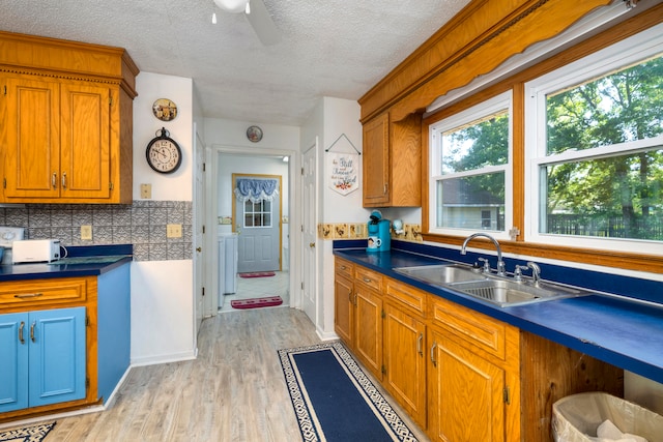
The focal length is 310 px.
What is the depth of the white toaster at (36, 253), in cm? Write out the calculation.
Opposite edges: (11, 252), (60, 249)
Physical span ≈ 32.7 cm
Apparent span = √((60 - 11)² + (252 - 249)²) = 49 px
Depth = focal length · physical span / apparent span = 310 · 32.7 / 49 = 206.9 cm
